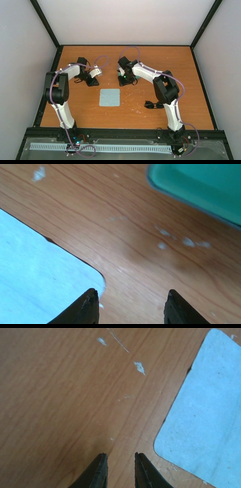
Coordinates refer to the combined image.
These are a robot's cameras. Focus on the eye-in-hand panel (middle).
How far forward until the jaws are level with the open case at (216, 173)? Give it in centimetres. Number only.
2.8
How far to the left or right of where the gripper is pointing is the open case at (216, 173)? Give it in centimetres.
right: 4.5
